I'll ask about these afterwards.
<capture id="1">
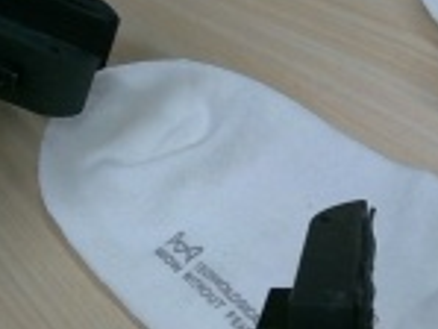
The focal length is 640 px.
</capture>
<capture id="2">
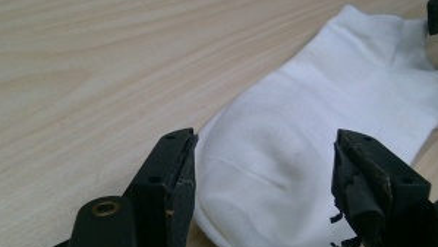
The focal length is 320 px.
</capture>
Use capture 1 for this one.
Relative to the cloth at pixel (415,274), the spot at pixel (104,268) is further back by 4.3 cm.
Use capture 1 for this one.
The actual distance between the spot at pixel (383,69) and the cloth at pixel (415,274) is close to 8.5 cm.
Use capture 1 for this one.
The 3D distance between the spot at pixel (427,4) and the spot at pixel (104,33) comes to 10.8 cm.
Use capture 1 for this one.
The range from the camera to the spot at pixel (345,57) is 22.3 cm.
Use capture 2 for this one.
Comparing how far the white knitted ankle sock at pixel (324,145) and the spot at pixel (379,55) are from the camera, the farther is the spot at pixel (379,55).
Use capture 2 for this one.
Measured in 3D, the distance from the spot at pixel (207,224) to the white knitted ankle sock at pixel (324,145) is 6.8 cm.
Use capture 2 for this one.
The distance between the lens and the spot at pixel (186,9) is 19.5 cm.
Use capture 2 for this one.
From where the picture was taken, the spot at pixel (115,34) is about 17.1 cm away.
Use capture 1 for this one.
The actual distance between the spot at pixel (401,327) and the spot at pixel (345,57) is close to 11.3 cm.
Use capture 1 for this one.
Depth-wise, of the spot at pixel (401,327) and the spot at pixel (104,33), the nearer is the spot at pixel (401,327).
